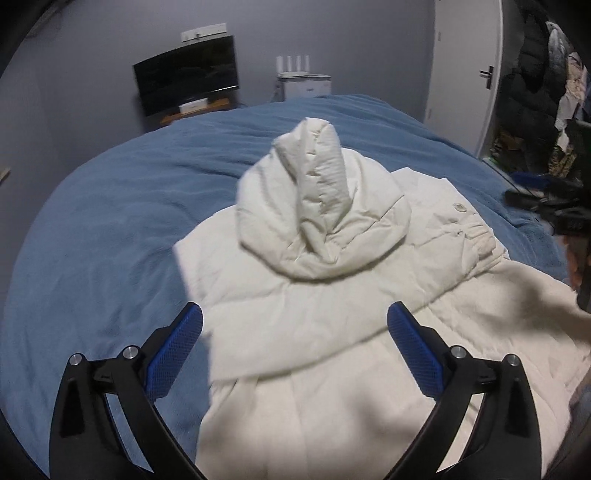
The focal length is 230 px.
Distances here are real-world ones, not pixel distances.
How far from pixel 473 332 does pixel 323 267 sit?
0.22 m

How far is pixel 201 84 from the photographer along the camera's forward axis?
1.17 metres

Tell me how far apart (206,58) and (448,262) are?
65.29 inches

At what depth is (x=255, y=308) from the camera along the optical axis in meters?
0.22

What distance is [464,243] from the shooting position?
10.31 inches

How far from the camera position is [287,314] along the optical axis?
8.55 inches

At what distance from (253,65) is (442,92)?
1.90 metres

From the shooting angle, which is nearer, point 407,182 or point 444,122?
point 407,182

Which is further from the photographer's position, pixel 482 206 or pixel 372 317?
pixel 482 206

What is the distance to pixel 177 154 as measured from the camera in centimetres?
55.1

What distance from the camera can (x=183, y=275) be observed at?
0.28 meters

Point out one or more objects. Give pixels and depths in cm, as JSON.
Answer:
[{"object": "bed", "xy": [111, 222], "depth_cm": 38.1}]

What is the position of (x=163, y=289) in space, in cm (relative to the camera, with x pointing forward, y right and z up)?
(28.6, -19.2, -6.7)

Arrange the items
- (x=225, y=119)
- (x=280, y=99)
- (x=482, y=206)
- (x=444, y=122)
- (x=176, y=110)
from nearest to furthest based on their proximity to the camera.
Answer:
(x=482, y=206) → (x=225, y=119) → (x=176, y=110) → (x=280, y=99) → (x=444, y=122)

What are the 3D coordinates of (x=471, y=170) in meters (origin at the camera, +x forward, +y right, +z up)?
(0.470, 0.483, 0.201)

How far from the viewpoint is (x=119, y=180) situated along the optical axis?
494 millimetres

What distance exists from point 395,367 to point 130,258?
0.42 metres

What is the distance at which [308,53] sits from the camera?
4.208ft
